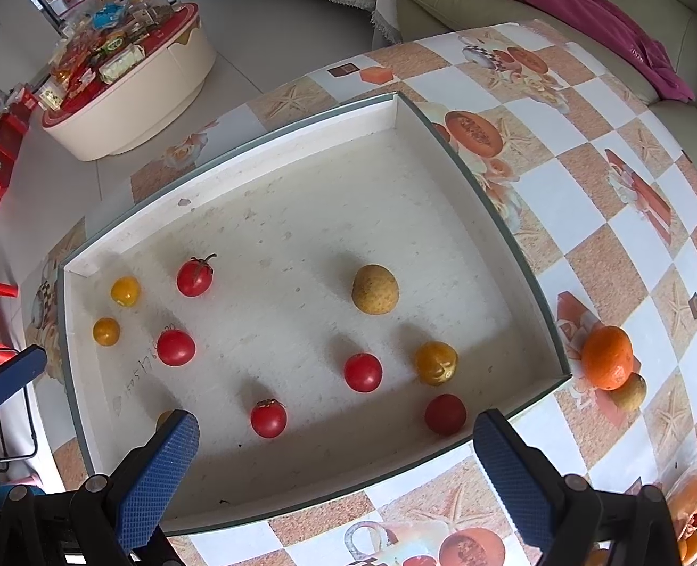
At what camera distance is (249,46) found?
3.891 ft

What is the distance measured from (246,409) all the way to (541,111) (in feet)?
1.107

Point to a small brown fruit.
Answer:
(629, 392)

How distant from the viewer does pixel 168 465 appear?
2.95 inches

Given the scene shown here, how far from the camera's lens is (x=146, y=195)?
0.234 meters

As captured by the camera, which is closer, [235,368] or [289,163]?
[235,368]

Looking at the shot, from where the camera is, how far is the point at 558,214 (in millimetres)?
200

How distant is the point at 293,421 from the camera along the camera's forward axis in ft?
0.550

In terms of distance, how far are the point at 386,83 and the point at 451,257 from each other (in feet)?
0.570

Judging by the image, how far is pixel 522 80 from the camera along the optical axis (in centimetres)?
24.8

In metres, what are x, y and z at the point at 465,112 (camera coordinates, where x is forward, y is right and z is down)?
(0.234, 0.097, -0.144)

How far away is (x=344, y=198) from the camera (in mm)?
210

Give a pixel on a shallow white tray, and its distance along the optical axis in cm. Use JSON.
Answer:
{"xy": [529, 297], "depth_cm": 15.8}

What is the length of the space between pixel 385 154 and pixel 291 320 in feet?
0.435

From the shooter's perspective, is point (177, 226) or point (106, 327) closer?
point (106, 327)

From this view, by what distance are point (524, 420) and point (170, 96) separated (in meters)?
1.307

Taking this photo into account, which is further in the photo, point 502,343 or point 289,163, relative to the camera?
point 289,163

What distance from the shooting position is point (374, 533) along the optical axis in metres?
0.147

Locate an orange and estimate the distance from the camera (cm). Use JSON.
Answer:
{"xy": [608, 358], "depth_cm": 14.0}

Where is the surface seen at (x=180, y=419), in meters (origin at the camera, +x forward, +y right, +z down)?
(0.090, -0.055, 0.044)
